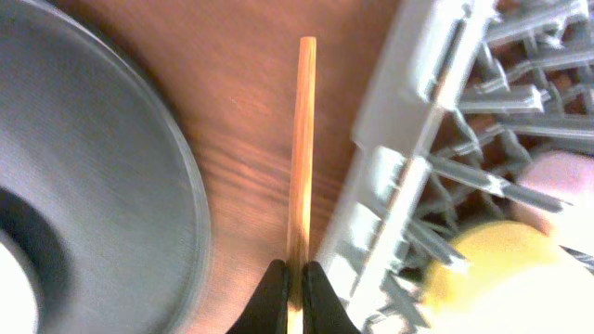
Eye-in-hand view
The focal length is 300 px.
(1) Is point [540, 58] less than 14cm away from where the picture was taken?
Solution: No.
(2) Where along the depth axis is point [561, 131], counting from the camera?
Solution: About 20.1cm.
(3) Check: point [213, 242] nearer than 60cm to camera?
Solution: Yes.
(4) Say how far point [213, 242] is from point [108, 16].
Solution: About 20.1cm.
